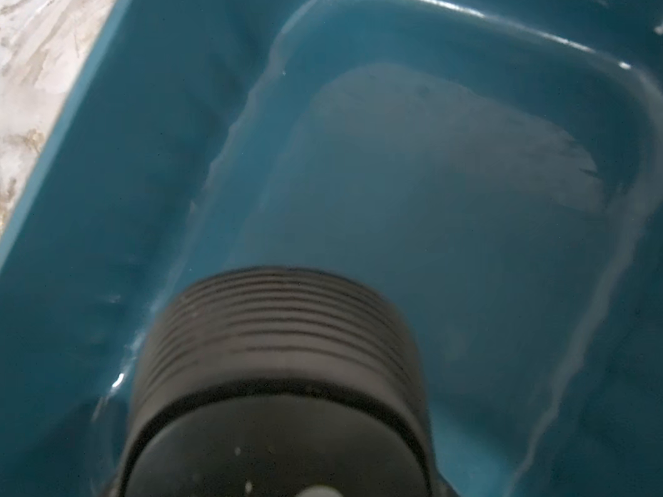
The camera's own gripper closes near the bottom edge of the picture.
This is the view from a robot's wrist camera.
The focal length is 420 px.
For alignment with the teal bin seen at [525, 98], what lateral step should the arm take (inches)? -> 3 in right
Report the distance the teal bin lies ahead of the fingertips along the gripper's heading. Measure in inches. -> 3 in
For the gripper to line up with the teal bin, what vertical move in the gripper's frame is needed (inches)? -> 3 in up
